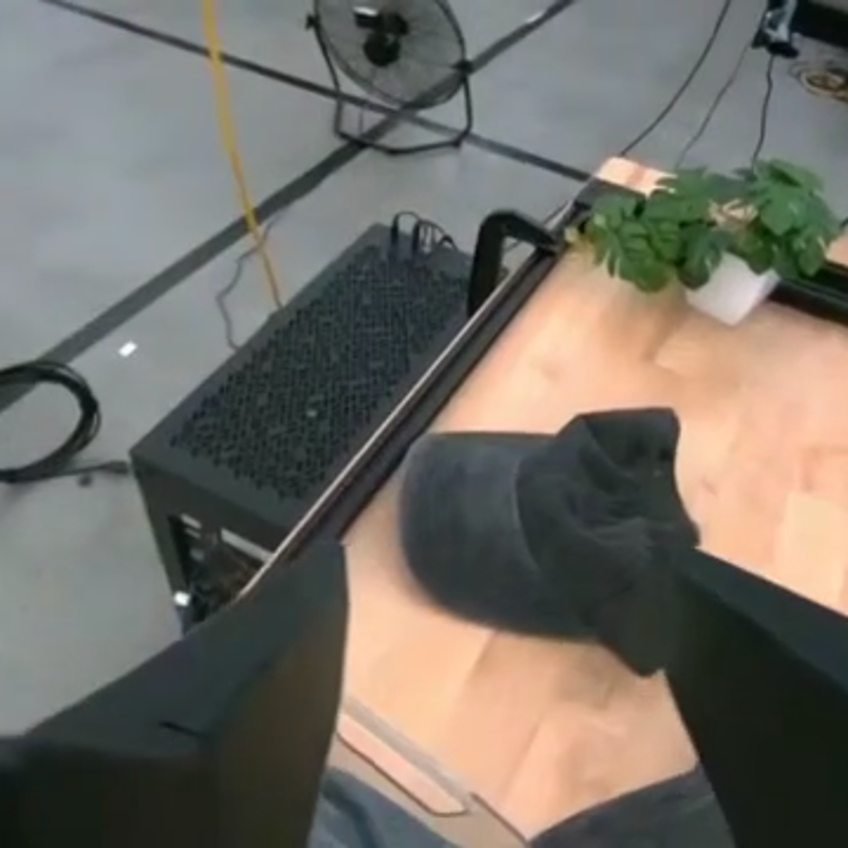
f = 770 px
### If the gripper closed right now aiming at the grey hat @ [545, 521], on which side of the grey hat @ [545, 521], from the camera's view, would the gripper close, right or left?
Left.

### Which side of the image, right or left, is farther from the grey fabric @ [660, 816]?
Left.

### Swinging the camera left or right: which one points it more at the grey fabric @ [660, 816]?
Right.

